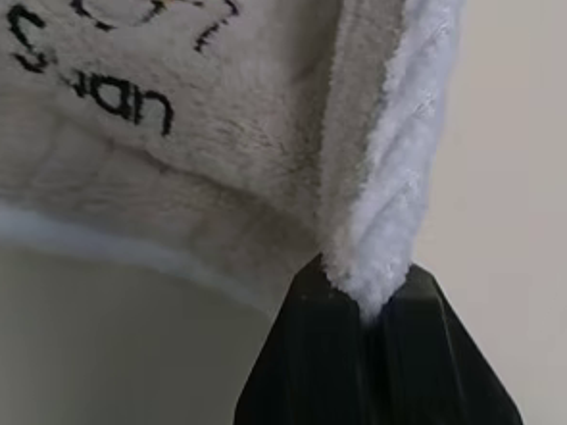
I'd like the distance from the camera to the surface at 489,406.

In this image, the depth of the surface at 489,406 is roughly 9.1 cm.

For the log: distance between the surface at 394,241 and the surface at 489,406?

The Euclidean distance from the surface at 394,241 to the surface at 489,406 measures 3.1 cm.

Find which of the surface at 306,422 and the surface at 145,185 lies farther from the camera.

Measured from the camera, the farther of the surface at 306,422 and the surface at 145,185 is the surface at 145,185.

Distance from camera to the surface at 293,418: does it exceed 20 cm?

no

